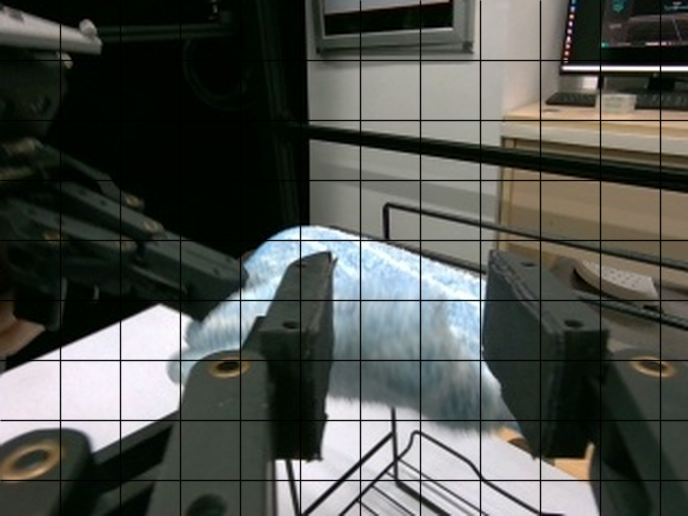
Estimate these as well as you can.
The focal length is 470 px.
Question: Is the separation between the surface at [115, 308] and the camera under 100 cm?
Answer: No

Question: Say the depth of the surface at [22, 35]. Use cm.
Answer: 18

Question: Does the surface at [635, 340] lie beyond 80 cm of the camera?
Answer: Yes

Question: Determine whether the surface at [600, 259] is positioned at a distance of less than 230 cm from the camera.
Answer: Yes

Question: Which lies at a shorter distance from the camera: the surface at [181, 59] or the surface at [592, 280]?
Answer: surface at [181, 59]

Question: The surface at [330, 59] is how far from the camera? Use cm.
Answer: 173

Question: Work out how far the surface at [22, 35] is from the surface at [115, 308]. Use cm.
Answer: 165

